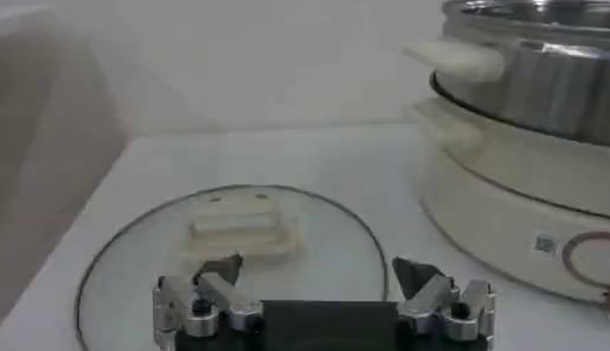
Query: Work out how far the spot at (134,48) is from the camera's viewpoint. Give it in meters. Number only.
Result: 0.597
Query: Which is at less depth: the spot at (44,233) or the spot at (499,99)?
Result: spot at (499,99)
Query: Can you tell how far the spot at (550,32) is from the camera in meters? Number only.
Result: 0.268
